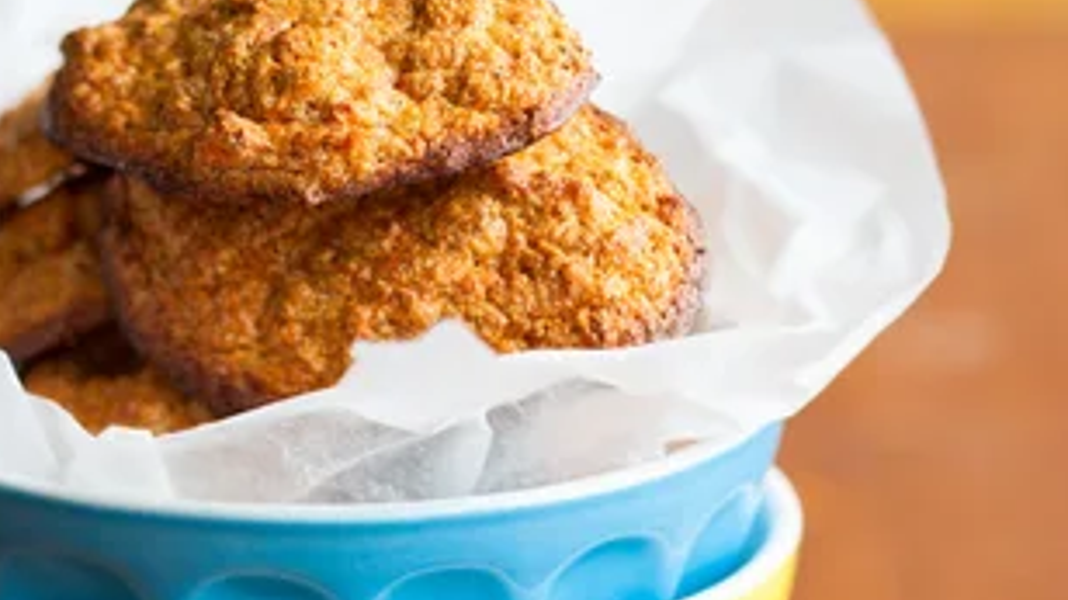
Let me know the length of the cookie at (x=410, y=268). In cm, please. Answer: 6.8 centimeters.
How far is the stack of cookies at (x=313, y=189) from the cookie at (x=410, y=268)? In cm, please. Answer: 1.9 centimeters.
